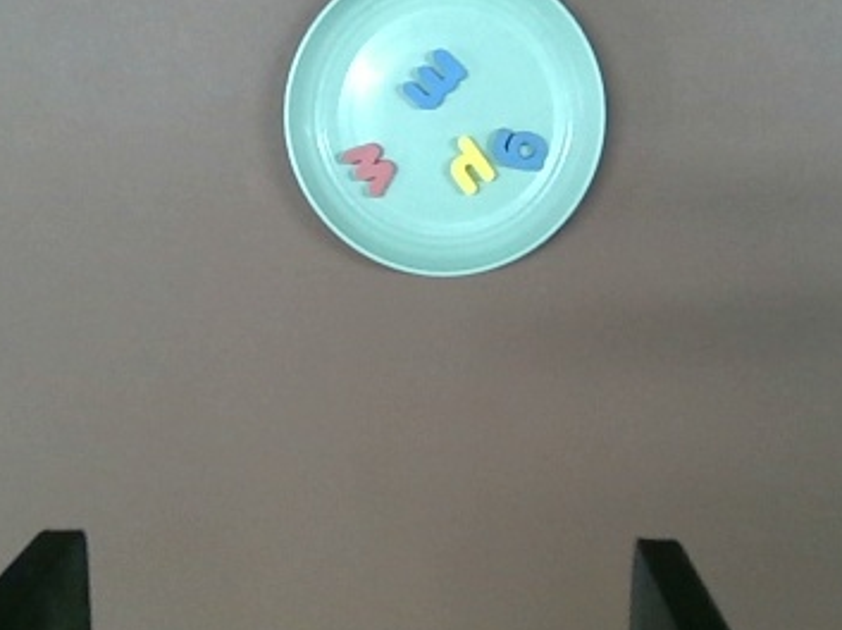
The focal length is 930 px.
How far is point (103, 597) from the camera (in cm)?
65.6
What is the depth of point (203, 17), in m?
0.593
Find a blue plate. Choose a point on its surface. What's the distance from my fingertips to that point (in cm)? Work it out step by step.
Where the fingertips would meet: pixel (362, 584), depth ≈ 16.4 cm
Blue plate: pixel (447, 82), depth ≈ 59.0 cm
Forward = object depth - fingertip depth = 59.0 - 16.4 = 42.6 cm
Right of the fingertips ≈ 2.8 cm
Down from the fingertips ≈ -15.9 cm
Distance = sqrt(forward^2 + right^2 + down^2) = sqrt(42.6^2 + 2.8^2 + (-15.9)^2) = 45.6 cm
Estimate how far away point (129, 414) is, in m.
0.635
